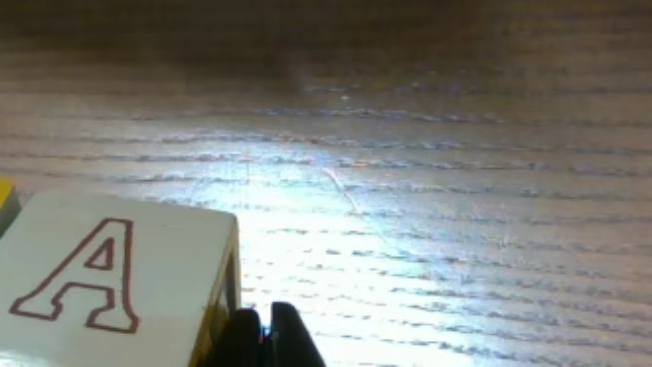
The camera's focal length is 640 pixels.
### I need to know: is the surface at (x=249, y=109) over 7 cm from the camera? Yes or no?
yes

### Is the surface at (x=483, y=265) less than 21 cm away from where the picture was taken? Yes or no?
yes

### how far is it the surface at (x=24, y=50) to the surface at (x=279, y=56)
6.4 cm

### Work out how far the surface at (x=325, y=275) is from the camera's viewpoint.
15.1 cm

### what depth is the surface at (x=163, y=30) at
14.0 cm

